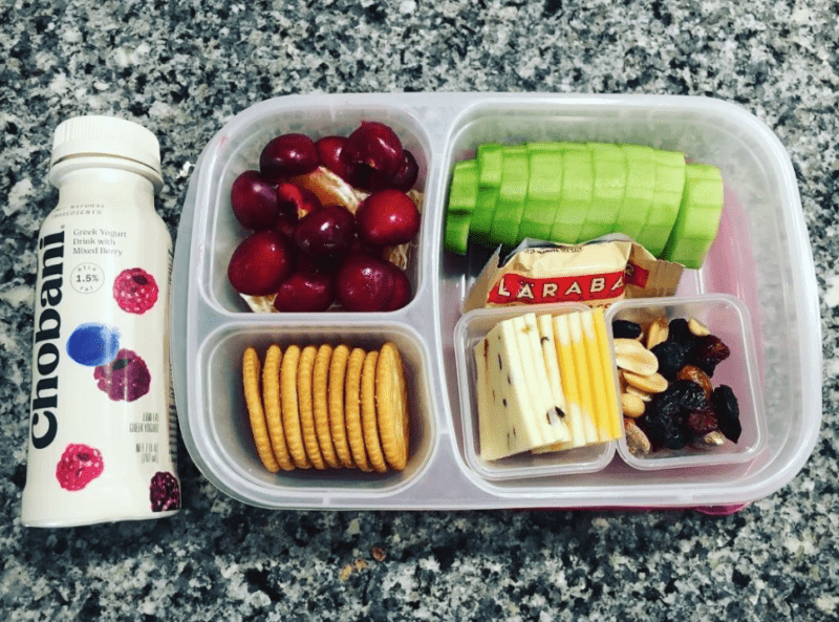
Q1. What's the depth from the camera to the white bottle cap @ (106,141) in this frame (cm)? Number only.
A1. 42.2

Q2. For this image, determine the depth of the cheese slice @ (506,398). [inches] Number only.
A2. 16.5

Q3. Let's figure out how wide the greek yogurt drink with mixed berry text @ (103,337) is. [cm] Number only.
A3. 4.9

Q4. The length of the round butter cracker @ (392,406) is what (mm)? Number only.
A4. 48

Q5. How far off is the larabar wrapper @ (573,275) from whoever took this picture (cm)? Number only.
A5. 43.9

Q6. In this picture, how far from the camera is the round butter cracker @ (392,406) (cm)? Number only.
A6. 41.0

